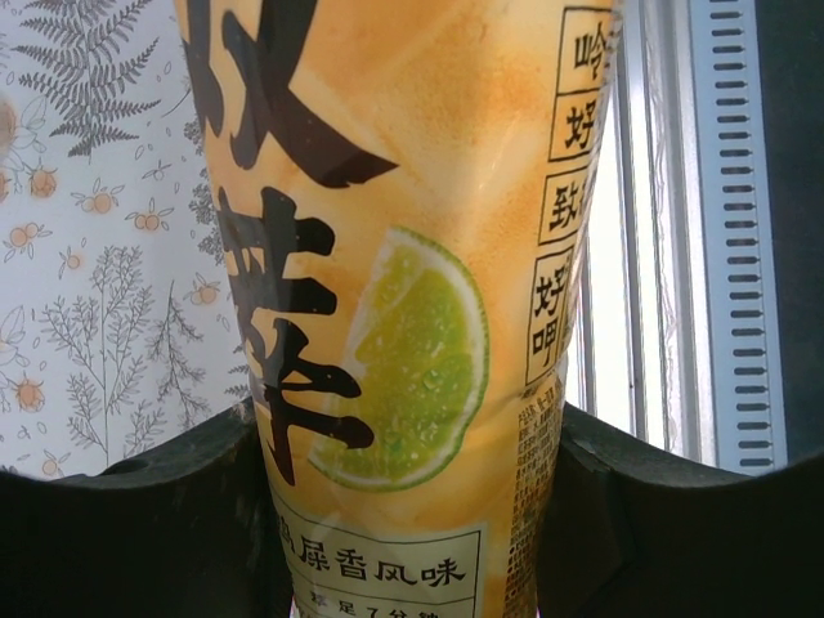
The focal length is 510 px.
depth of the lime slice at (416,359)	6.3 cm
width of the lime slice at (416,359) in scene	1.9 cm
